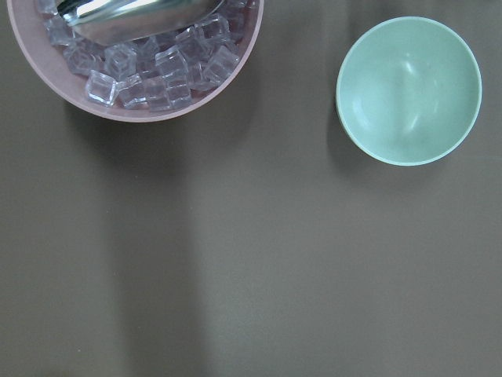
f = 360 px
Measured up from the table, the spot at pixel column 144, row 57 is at 2.3 inches.
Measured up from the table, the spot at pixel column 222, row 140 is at 0.0 inches.
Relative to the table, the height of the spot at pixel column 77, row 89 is 2.6 inches.
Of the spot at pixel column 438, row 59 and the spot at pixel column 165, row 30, the spot at pixel column 438, row 59 is lower.
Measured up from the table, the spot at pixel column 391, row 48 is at 0.9 inches.
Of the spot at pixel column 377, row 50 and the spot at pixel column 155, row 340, the spot at pixel column 155, row 340 is lower.
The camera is 15.2 inches above the table.
